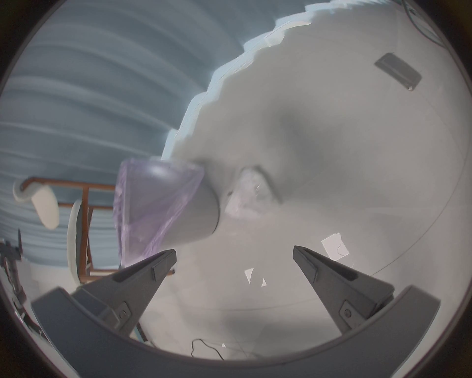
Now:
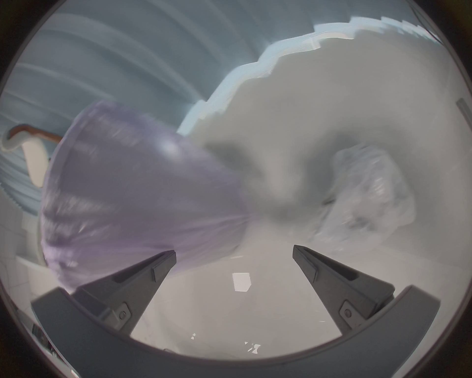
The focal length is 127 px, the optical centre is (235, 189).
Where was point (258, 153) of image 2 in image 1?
[216, 160]
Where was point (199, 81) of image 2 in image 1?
[168, 116]
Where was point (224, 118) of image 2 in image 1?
[192, 140]
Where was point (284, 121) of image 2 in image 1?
[227, 136]
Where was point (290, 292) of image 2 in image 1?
[250, 237]
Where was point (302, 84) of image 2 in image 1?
[236, 104]
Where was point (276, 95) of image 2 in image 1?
[221, 117]
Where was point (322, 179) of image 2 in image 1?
[250, 166]
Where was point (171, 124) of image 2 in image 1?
[155, 152]
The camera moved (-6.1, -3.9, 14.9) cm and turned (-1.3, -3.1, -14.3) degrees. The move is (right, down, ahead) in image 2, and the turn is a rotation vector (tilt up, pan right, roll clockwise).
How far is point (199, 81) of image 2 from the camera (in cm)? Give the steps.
Same point in image 1: (168, 116)
Lens distortion: too large to triangulate
Depth ≈ 33.3 cm
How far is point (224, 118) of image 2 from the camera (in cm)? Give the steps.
Same point in image 1: (192, 140)
Lens distortion: too large to triangulate
Depth ≈ 35.7 cm
